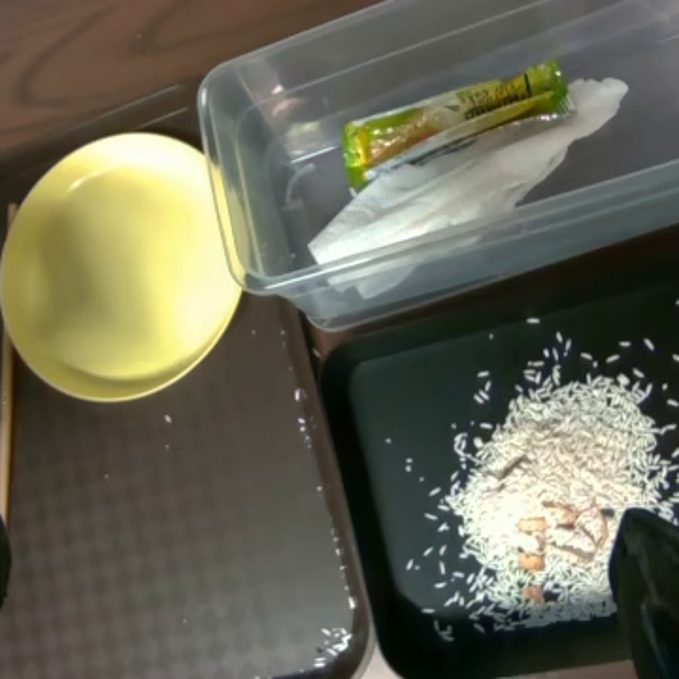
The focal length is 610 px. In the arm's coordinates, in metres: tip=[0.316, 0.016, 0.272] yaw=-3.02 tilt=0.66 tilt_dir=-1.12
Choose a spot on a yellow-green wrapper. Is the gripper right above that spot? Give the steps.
Yellow-green wrapper: pixel (464, 112)
Going straight down, the gripper lands at: (421, 482)
Gap right in the image ≈ 0.034 m
Gap up in the image ≈ 0.215 m
Image right, in the arm's axes = (cos(yaw), sin(yaw)) = (cos(-3.02), sin(-3.02)) = (-0.993, -0.121)
Image up, in the arm's axes = (-sin(yaw), cos(yaw)) = (0.121, -0.993)
Move = gap right × image right + gap up × image up = 0.034 × (-0.993, -0.121) + 0.215 × (0.121, -0.993) = (-0.008, -0.218) m
Target = tip + move = (0.316, 0.016) + (-0.008, -0.218) = (0.308, -0.202) m
Length of the move = √((-0.008)² + (-0.218)²) = 0.218 m
Lined up (within 0.02 m)? 0.218 ≥ 0.02, so no
